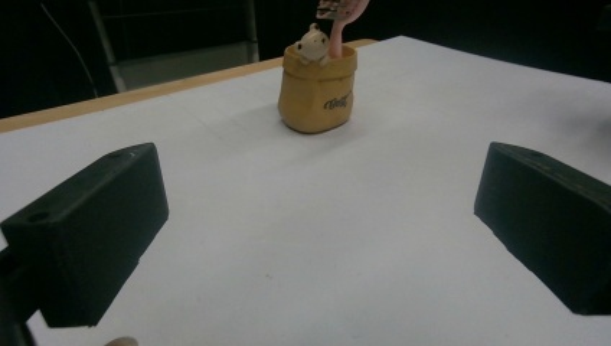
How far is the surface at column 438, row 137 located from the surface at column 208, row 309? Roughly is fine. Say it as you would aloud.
Two hundred eighty-three millimetres.
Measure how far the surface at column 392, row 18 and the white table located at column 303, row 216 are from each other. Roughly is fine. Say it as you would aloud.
One thousand four hundred millimetres.
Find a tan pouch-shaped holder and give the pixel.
column 317, row 94
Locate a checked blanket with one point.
Checked blanket not found.
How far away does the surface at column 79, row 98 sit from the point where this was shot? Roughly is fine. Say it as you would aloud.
One thousand four hundred thirty-five millimetres.
